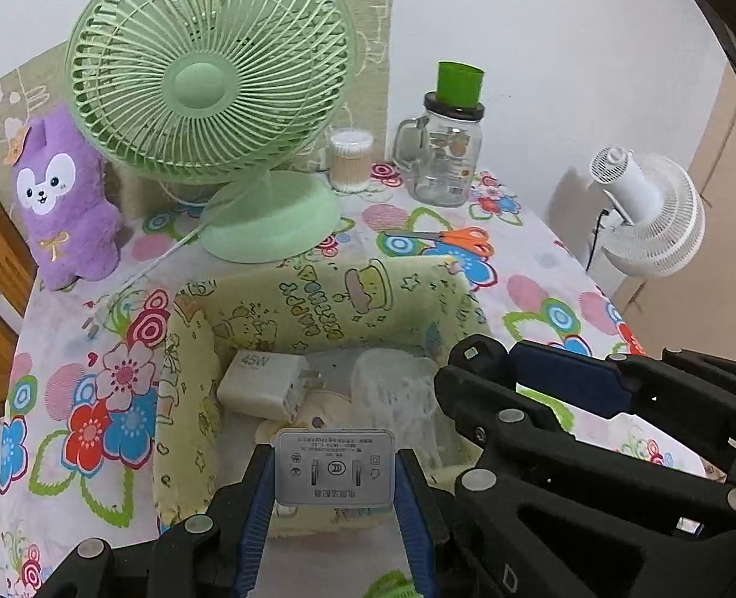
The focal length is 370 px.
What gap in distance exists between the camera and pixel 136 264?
381mm

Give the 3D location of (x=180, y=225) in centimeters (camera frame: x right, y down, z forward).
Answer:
(-23.8, -10.3, 42.8)

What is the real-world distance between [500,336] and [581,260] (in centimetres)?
54.1

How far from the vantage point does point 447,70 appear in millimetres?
346

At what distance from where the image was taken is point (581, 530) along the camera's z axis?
45 millimetres

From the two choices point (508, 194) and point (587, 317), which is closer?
point (587, 317)

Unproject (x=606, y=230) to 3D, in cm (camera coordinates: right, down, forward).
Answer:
(49.3, -16.2, 63.9)

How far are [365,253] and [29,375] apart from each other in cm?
40.6

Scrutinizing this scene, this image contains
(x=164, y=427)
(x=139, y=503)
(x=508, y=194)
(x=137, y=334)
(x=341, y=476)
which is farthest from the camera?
(x=508, y=194)

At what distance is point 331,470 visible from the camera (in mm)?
102

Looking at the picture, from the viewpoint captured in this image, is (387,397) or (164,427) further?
(387,397)

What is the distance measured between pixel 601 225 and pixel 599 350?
0.43m

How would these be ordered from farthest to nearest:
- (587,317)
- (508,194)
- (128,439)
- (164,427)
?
(508,194), (587,317), (128,439), (164,427)

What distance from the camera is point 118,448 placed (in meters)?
0.24

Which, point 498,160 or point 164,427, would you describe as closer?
point 164,427

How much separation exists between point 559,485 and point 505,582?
0.03 m

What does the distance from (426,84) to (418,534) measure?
1.842 feet

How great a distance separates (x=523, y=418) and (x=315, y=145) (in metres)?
0.49

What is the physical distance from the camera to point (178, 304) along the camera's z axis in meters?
0.22

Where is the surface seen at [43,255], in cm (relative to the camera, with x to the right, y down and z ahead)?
(-37.5, -7.2, 30.6)

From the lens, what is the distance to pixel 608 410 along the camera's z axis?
102 mm

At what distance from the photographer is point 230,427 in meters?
0.25

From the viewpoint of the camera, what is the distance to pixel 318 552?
0.20 m
